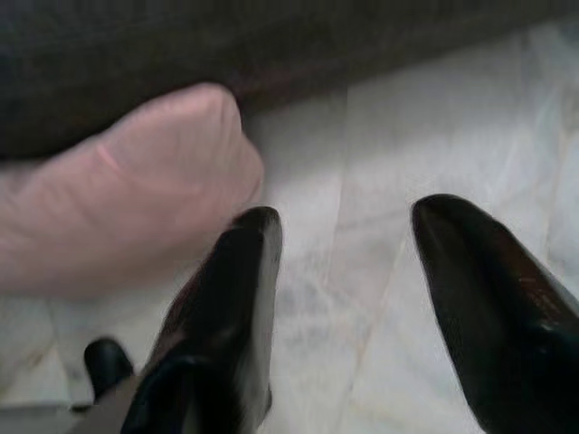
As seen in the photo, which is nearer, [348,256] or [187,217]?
[187,217]

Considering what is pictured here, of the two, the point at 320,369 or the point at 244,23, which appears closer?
the point at 244,23

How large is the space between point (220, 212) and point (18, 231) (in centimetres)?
21.0

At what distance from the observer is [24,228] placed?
35.7 cm

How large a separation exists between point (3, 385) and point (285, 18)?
0.718 m

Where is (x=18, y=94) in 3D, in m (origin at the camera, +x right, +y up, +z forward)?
(-0.223, 0.096, 0.300)

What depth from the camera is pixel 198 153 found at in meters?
0.370

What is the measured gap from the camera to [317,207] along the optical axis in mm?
656

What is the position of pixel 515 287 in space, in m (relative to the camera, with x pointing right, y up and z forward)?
(0.038, -0.013, 0.061)

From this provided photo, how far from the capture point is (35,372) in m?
0.608

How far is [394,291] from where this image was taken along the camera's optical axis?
2.093 ft

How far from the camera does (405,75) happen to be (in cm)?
73.2

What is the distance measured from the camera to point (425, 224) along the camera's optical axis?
0.297 ft

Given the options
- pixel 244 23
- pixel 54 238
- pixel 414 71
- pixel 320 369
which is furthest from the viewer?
pixel 414 71

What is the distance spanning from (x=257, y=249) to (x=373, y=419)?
0.664 m

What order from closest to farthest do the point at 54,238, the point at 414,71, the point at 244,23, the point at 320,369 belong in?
the point at 244,23 < the point at 54,238 < the point at 320,369 < the point at 414,71

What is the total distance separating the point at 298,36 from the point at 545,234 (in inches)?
22.94

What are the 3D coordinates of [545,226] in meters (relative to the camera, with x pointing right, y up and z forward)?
(0.463, -0.029, 0.650)

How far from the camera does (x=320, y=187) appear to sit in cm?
66.1

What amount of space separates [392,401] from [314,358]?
0.152m

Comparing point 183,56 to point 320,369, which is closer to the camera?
point 183,56

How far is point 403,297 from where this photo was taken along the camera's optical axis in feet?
2.090

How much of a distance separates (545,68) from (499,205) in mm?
336
